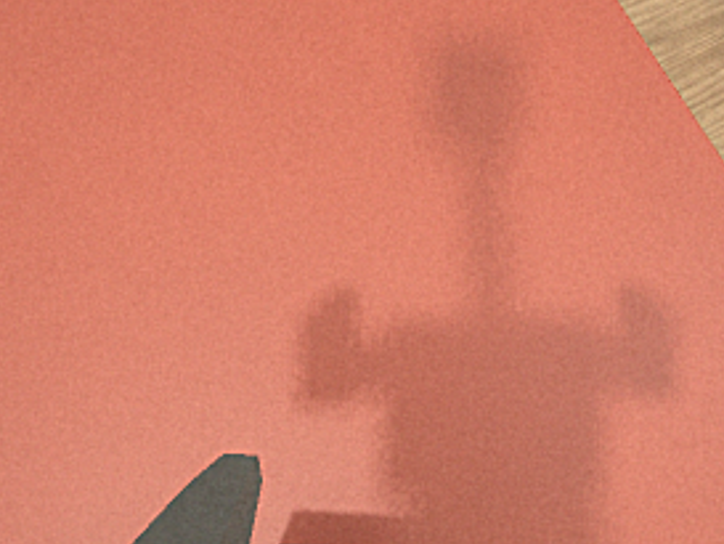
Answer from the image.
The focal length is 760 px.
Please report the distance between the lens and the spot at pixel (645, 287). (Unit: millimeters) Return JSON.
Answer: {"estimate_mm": 306}
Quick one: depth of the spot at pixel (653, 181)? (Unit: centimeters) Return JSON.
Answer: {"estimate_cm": 31.4}
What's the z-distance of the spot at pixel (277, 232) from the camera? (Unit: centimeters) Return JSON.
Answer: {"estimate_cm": 30.5}
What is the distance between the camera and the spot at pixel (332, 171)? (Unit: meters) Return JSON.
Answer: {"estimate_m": 0.310}
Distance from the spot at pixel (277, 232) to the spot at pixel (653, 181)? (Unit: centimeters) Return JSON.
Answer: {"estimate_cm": 16.0}
